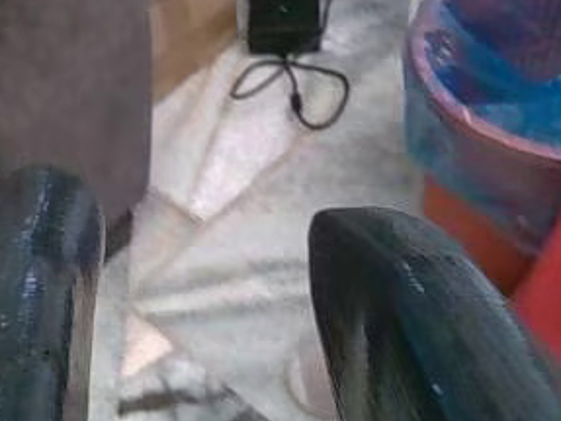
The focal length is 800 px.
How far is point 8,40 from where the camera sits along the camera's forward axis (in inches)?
23.41

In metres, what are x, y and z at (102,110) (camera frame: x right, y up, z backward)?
(-0.165, 0.092, -0.717)

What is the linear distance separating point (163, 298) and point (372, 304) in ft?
2.657

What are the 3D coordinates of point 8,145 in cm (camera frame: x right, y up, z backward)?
(-23.1, 5.5, -65.0)

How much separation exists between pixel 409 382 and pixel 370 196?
894 mm

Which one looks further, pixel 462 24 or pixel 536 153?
pixel 462 24

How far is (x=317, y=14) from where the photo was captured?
109.2 cm

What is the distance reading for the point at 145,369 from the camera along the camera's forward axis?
82.5 centimetres

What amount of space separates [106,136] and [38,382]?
700 mm

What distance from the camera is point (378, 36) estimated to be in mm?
1122

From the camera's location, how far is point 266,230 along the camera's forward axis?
931mm

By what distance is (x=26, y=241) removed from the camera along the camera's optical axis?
0.251ft

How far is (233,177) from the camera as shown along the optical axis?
3.210ft

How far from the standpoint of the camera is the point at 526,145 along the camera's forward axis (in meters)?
0.652

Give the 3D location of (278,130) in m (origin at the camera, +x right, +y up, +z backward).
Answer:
(-0.005, 0.102, -1.022)

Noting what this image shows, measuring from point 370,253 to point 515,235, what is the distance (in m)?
0.680

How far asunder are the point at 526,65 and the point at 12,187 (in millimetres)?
815

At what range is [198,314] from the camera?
864 mm

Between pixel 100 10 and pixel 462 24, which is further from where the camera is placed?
pixel 462 24

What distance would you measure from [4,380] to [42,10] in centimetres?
59.5
